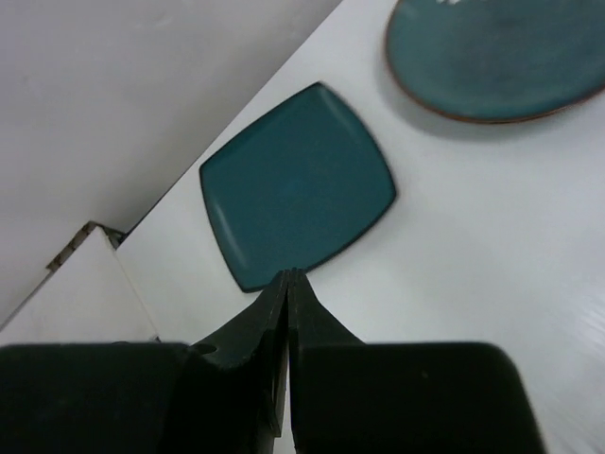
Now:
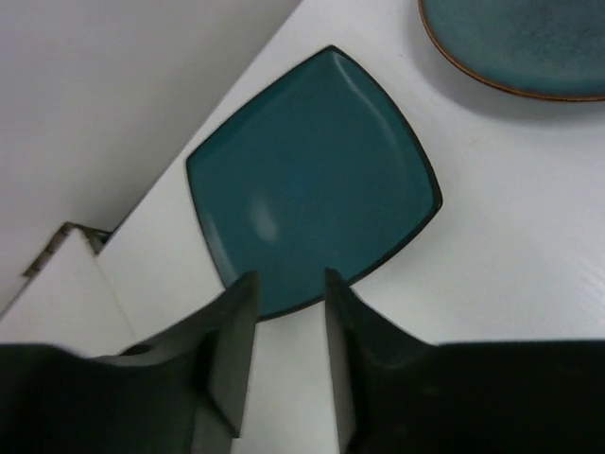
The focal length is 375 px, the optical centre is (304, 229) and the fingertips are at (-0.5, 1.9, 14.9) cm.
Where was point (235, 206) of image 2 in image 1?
[240, 203]
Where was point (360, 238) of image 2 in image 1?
[336, 224]
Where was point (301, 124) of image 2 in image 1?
[294, 140]
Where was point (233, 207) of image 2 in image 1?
[238, 204]
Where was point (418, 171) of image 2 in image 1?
[382, 175]
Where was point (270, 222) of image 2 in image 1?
[268, 215]
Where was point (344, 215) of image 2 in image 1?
[325, 208]
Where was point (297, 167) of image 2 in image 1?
[290, 173]
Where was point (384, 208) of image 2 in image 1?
[356, 202]
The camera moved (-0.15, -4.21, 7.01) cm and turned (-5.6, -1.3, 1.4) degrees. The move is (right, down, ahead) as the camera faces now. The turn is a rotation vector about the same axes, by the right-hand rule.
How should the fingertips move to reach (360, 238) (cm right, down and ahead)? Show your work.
Match in image 1: (336, 224)
Lens distortion: small
Without the rotation = (336, 224) rotated by (5.6, 1.3, -1.4) degrees = (344, 186)
Parallax in y = 186 - 238 = -52 px
Pixels from centre = 186 - 229 = -43 px
Depth = (focal length * move down - pixels from centre * move ahead) / parallax = (375 * (-4.21) - (-43) * 7.01) / (-52) = (-1578.75 - (-301.43)) / (-52) = -1277.32 / (-52) = 24.6 cm
Right of the camera = (x - centre x) * depth / focal length = (360 - 304) * 24.6 / 375 = 3.7 cm
Down from the camera = (y - centre y) * depth / focal length = (238 - 229) * 24.6 / 375 = 0.6 cm
From the fingertips = (right, down, depth) - fingertips = (3.7, 0.6, 24.6) - (-0.5, 1.9, 14.9) = (4.2, -1.3, 9.7) cm
Is that point where the fingertips would close? no
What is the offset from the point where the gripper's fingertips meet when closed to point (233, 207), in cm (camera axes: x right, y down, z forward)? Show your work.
Match in image 1: (238, 204)
Lens distortion: small
Without the rotation = (238, 204) rotated by (5.6, 1.3, -1.4) degrees = (245, 169)
Parallax in y = 169 - 207 = -38 px
Pixels from centre = 169 - 229 = -60 px
Depth = (focal length * move down - pixels from centre * move ahead) / parallax = (375 * (-4.21) - (-60) * 7.01) / (-38) = (-1578.75 - (-420.6)) / (-38) = -1158.15 / (-38) = 30.5 cm
Right of the camera = (x - centre x) * depth / focal length = (233 - 304) * 30.5 / 375 = -5.8 cm
Down from the camera = (y - centre y) * depth / focal length = (207 - 229) * 30.5 / 375 = -1.8 cm
From the fingertips = (right, down, depth) - fingertips = (-5.8, -1.8, 30.5) - (-0.5, 1.9, 14.9) = (-5.3, -3.7, 15.6) cm
Is that point where the fingertips would close? no
